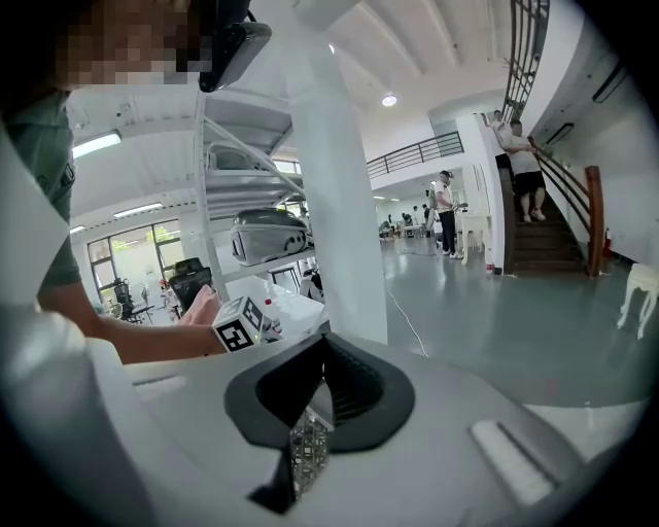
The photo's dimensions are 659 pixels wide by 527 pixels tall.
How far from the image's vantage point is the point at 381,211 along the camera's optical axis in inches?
277.44

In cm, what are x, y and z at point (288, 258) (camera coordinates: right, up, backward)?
(-19.5, 0.2, -75.1)

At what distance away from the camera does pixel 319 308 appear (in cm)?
107.8

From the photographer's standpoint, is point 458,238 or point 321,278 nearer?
point 321,278

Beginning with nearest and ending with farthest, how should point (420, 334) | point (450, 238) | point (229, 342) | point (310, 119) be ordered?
point (229, 342) → point (310, 119) → point (420, 334) → point (450, 238)

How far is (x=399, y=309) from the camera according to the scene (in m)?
1.384

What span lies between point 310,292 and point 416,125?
6.863 metres

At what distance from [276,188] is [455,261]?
2869 mm

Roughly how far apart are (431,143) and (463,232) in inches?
178.87

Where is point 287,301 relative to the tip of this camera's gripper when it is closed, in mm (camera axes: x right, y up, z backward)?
(-343, -305, -1180)

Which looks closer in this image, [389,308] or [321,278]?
[321,278]

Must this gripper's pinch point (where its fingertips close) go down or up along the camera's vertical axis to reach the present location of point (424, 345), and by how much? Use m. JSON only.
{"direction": "down", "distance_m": 0.529}

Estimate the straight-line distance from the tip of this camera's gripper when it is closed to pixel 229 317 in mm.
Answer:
186

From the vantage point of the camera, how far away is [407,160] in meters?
5.006

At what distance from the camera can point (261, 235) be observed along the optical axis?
67.5cm

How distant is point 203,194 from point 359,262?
2.212ft

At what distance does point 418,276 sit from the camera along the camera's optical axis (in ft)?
6.672

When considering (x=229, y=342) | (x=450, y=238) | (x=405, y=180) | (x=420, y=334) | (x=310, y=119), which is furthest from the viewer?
(x=405, y=180)

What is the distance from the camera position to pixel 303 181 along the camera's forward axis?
2.278ft

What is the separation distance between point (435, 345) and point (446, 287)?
97.2cm

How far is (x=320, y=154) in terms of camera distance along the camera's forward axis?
0.576 metres

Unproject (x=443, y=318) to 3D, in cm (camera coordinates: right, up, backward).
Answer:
(94.3, -48.9, -106.9)

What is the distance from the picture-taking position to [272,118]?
744 mm

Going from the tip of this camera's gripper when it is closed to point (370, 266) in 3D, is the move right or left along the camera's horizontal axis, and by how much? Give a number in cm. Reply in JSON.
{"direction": "right", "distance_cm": 20.0}

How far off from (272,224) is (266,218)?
0.046m

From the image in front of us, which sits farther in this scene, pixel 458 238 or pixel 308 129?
pixel 458 238

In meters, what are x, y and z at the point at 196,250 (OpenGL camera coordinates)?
(-4.162, 0.272, -4.034)
